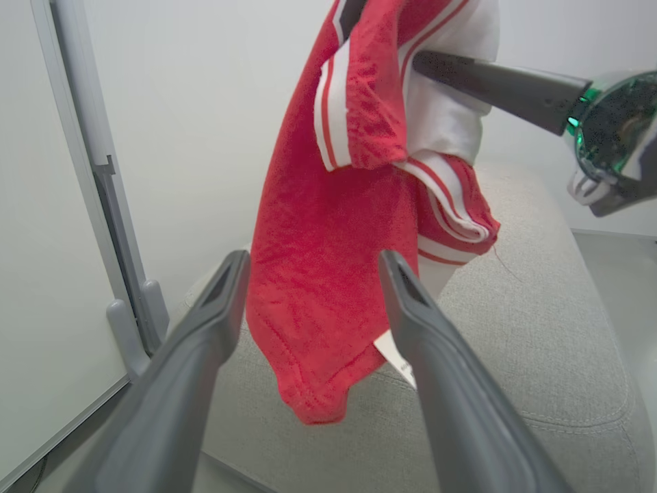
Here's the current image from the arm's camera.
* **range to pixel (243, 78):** 859 mm
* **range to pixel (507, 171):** 1013 mm
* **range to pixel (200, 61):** 721 mm
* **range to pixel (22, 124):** 451 mm
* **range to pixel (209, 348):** 75 mm
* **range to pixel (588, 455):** 263 mm
